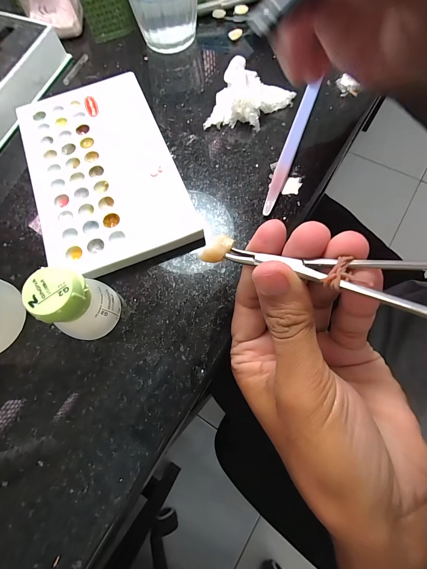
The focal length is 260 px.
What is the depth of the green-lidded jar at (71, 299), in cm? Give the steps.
Edge pixels: (23, 286), (118, 321)
Real span: about 5.2 cm
Span in pixels = sqrt((118 - 23)^2 + (321 - 286)^2) = 101 px
Depth = focal length * real span / span in pixels = 260 * 5.2 / 101 = 13.4 cm
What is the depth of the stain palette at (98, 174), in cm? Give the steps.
Edge pixels: (71, 90), (130, 266)
Real span: about 12.9 cm
Span in pixels = sqrt((130 - 71)^2 + (266 - 90)^2) = 186 px
Depth = focal length * real span / span in pixels = 260 * 12.9 / 186 = 18.0 cm
